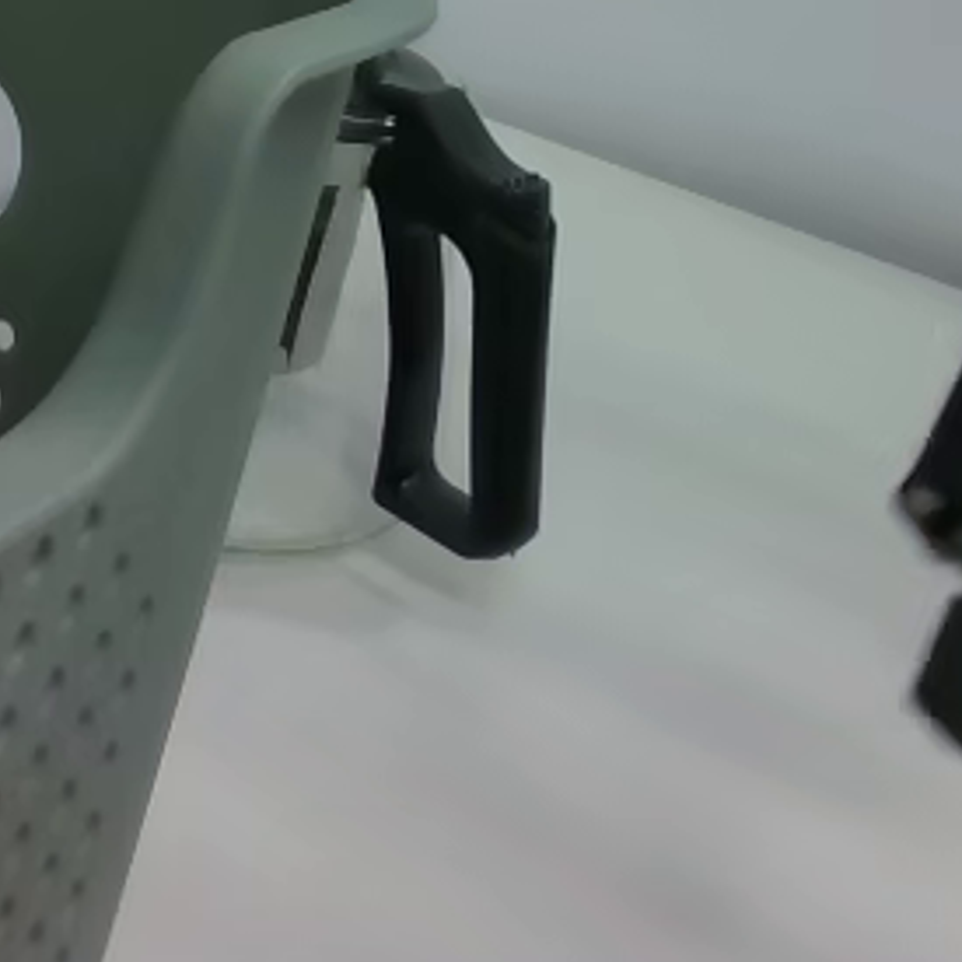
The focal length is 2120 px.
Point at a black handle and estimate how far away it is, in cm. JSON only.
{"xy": [446, 183], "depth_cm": 47.7}
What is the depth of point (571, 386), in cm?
65.3
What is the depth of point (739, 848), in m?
0.45
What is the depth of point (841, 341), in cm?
74.7
